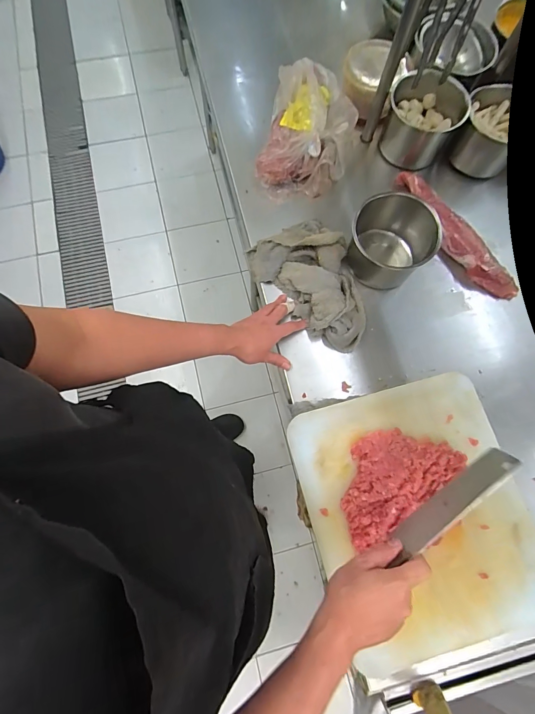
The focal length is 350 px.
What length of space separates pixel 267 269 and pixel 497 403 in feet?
1.66

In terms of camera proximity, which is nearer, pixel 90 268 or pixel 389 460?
pixel 389 460

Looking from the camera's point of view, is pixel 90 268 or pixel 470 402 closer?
pixel 470 402

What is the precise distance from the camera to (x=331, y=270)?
2.283 ft

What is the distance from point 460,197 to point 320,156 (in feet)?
1.25

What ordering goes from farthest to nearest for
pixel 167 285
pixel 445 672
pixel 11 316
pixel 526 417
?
pixel 167 285
pixel 526 417
pixel 445 672
pixel 11 316

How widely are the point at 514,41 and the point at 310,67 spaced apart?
0.40 metres

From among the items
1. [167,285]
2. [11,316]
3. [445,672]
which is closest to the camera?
[11,316]

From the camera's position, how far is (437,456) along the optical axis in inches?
22.61

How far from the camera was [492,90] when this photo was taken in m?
0.74

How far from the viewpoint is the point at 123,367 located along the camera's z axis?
41.9 cm

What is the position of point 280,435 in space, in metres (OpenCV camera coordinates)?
(0.054, 0.321, 1.422)

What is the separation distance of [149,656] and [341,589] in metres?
0.33

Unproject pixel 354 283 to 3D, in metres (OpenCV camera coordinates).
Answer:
(0.175, -0.149, 0.699)

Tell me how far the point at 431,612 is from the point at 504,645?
4.97 inches

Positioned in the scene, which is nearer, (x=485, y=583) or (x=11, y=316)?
(x=11, y=316)

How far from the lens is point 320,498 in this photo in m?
0.57

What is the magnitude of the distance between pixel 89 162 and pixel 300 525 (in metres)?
1.98

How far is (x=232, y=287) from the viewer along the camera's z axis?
162.8 centimetres

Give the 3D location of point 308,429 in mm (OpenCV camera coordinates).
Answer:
(71, 125, 599)

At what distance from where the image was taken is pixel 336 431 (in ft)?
1.94

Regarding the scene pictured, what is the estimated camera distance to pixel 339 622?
379 mm

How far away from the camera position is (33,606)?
155mm
